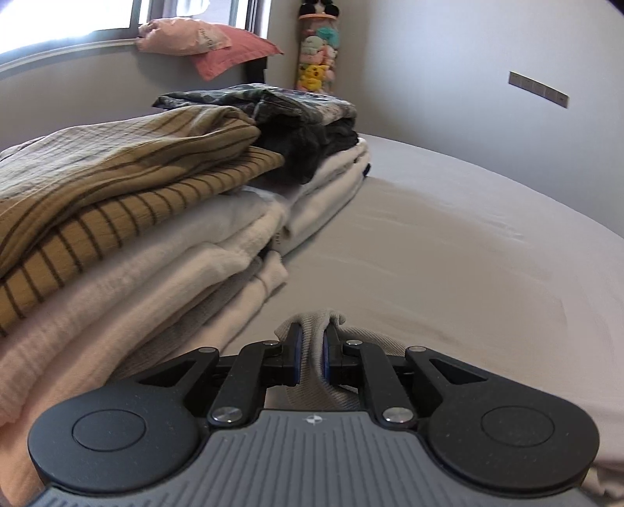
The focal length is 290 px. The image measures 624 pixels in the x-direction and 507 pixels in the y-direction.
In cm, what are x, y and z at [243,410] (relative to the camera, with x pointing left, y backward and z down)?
(1.7, -6.2, 3.6)

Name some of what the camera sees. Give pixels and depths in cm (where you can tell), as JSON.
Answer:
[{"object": "grey bed sheet", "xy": [449, 250], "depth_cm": 39.3}, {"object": "beige ribbed garment", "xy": [312, 363]}]

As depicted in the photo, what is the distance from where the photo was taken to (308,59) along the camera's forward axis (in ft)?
5.279

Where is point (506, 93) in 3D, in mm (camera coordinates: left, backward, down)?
(-1199, -1289, -1041)

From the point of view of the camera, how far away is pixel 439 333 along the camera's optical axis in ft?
0.855

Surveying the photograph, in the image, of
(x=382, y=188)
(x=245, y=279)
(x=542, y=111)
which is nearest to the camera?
(x=245, y=279)

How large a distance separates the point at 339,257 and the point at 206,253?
19.5 centimetres

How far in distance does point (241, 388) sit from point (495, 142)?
77.82 inches

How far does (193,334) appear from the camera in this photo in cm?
19.6

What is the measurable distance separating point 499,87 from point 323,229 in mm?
1783

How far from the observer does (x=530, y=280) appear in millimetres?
349

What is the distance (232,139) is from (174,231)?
74mm

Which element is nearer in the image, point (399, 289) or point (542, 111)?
point (399, 289)

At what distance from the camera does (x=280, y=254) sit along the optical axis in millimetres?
318

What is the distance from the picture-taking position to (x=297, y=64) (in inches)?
67.06

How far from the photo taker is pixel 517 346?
248mm

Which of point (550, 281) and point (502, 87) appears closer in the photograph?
point (550, 281)

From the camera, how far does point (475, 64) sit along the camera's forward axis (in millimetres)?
1305
